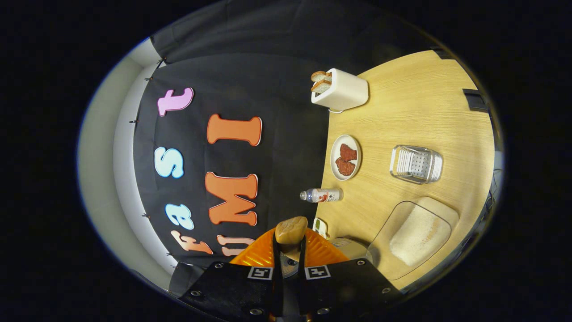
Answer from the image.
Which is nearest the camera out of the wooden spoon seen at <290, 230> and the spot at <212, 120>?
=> The wooden spoon seen at <290, 230>.
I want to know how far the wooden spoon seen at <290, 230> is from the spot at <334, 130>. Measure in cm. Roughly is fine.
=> Roughly 70 centimetres.
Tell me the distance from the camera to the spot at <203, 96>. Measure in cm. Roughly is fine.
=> Roughly 61 centimetres.
